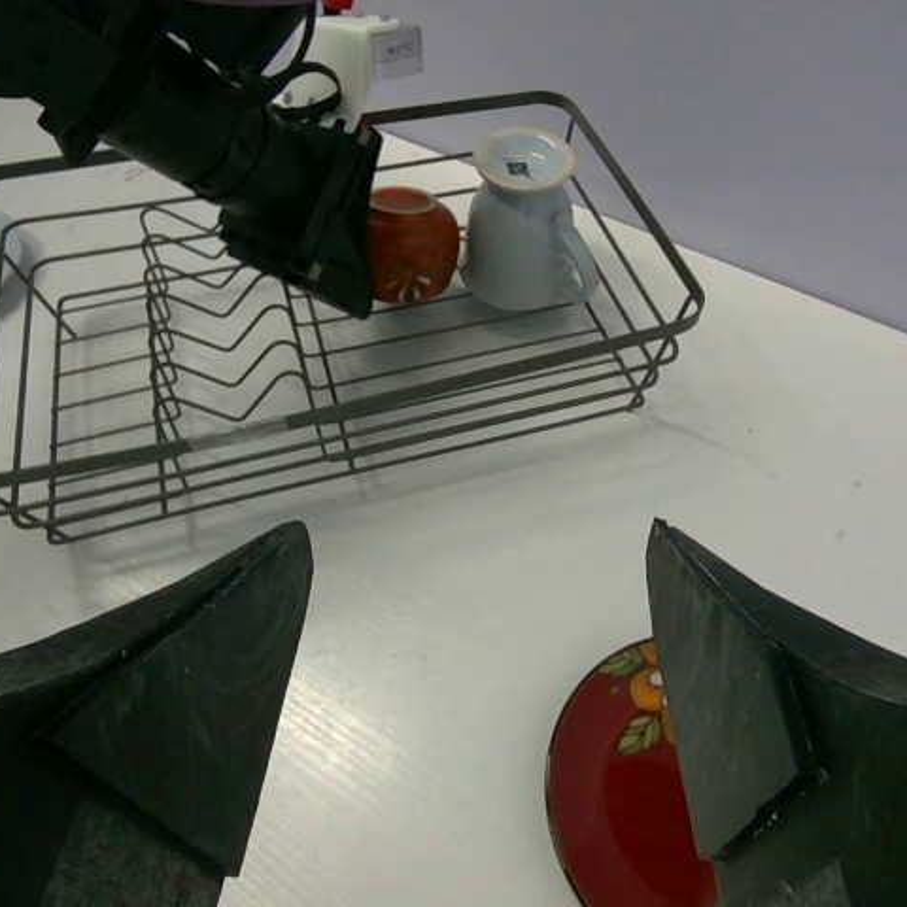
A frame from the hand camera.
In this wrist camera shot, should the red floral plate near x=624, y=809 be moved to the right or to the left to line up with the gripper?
Left
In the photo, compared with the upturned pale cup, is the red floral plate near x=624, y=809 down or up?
Down
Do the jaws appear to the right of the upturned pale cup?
No
